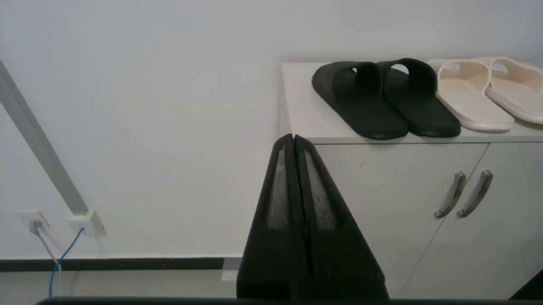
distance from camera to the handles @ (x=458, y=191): 34.0 cm
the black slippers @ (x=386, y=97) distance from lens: 34.5 cm
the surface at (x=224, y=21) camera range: 44.8 cm
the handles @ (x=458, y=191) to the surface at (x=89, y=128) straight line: 63.6 cm
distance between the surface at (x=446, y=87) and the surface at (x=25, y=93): 70.2 cm
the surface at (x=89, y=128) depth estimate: 55.0 cm
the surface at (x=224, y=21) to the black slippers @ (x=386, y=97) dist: 28.2 cm
